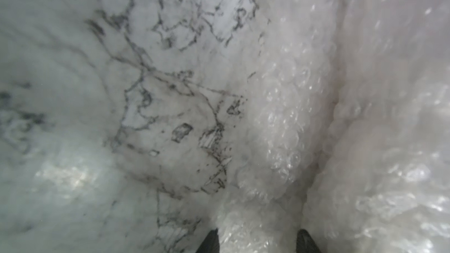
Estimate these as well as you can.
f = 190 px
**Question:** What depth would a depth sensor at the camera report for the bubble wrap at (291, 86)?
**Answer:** It's 9.7 centimeters away.

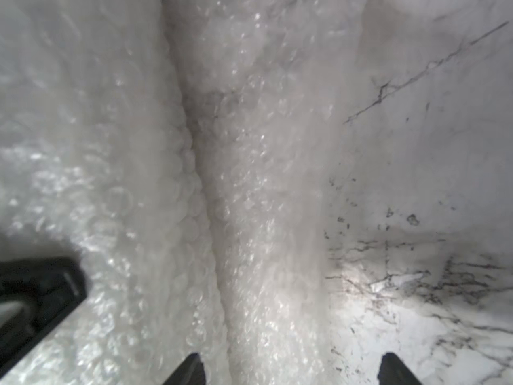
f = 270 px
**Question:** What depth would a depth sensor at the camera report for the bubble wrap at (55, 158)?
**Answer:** It's 8.4 centimeters away.

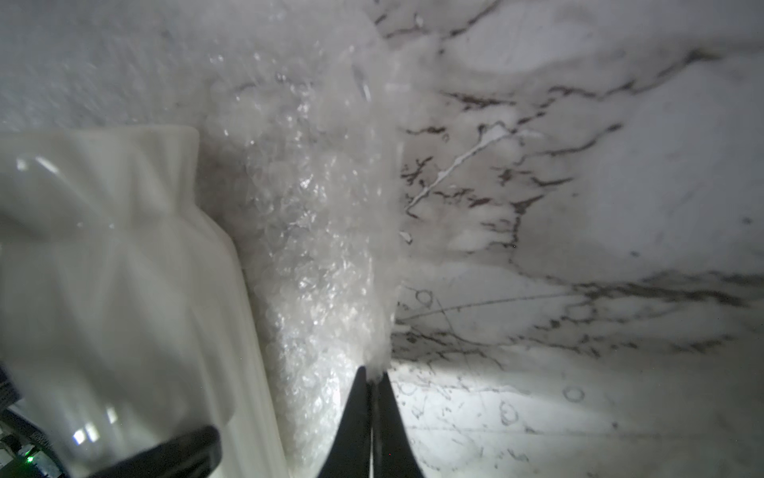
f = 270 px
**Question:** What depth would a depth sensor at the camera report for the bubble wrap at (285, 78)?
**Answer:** It's 7.9 centimeters away.

